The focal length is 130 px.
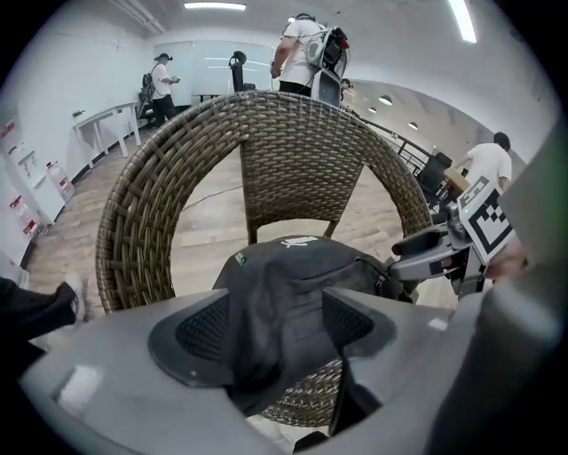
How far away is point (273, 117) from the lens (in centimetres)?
18.9

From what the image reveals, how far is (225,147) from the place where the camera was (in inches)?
6.77

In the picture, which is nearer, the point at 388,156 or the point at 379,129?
the point at 388,156

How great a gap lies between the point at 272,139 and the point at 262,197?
111 millimetres

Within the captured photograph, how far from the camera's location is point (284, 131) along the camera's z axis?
8.20 inches

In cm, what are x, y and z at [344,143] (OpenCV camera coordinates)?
(13.6, -17.6, 24.5)

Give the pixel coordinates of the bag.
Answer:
[294,267]

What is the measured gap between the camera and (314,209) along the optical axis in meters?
0.324

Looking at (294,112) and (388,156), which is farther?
(388,156)

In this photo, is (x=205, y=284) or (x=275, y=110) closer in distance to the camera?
(x=275, y=110)

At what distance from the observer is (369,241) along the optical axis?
1047 mm

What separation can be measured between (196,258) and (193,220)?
11.12 inches

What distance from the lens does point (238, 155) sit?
1.524 metres

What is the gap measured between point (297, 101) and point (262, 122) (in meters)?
0.076

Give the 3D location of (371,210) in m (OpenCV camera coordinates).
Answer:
(1.047, -0.175, 1.377)

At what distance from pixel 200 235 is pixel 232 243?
0.757 feet

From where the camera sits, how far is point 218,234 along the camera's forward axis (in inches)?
33.47

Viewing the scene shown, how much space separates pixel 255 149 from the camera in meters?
0.205
